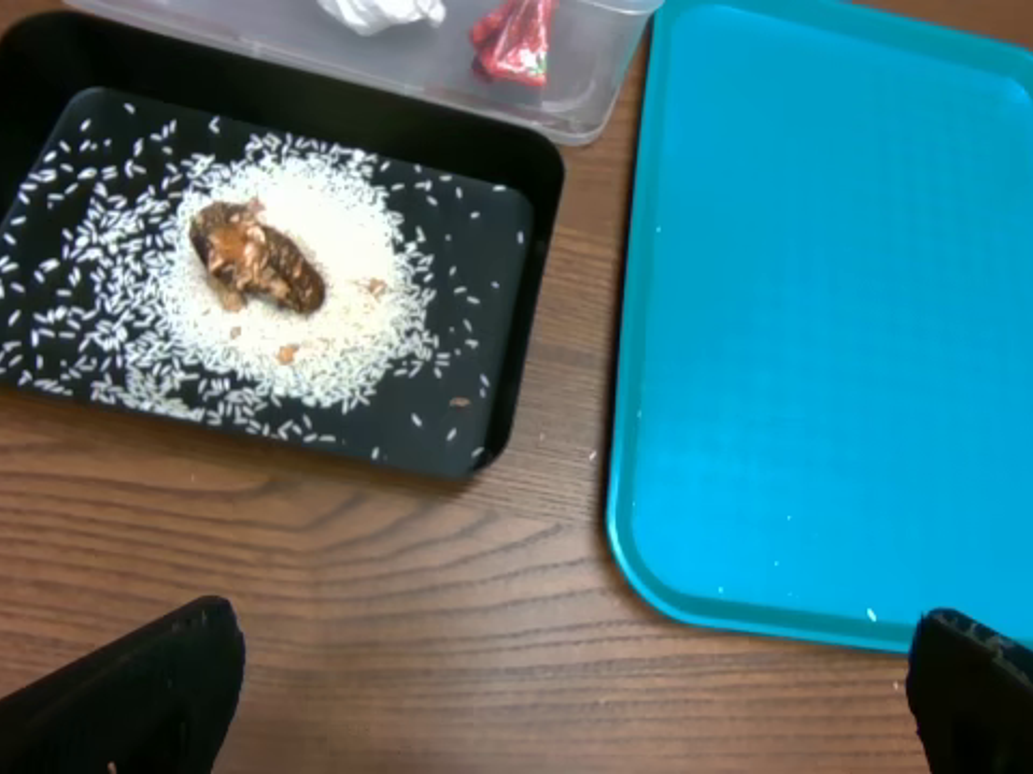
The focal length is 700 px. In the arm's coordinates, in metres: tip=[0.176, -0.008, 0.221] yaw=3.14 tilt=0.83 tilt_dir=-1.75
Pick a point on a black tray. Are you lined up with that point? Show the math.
Black tray: pixel (72, 56)
Spot straight below the gripper: (473, 644)
Offset right in the image ≈ -0.215 m
Offset up in the image ≈ 0.271 m
Image right, in the arm's axes = (cos(yaw), sin(yaw)) = (cos(3.14), sin(3.14)) = (-1.000, 0.002)
Image up, in the arm's axes = (-sin(yaw), cos(yaw)) = (-0.002, -1.000)
Move = offset right × image right + offset up × image up = -0.215 × (-1.000, 0.002) + 0.271 × (-0.002, -1.000) = (0.214, -0.271) m
New position = tip + move = (0.176, -0.008) + (0.214, -0.271) = (0.390, -0.279) m
Length of the move = √(0.214² + (-0.271)²) = 0.345 m
Lined up (within 0.02 m)? 0.345 ≥ 0.02, so no
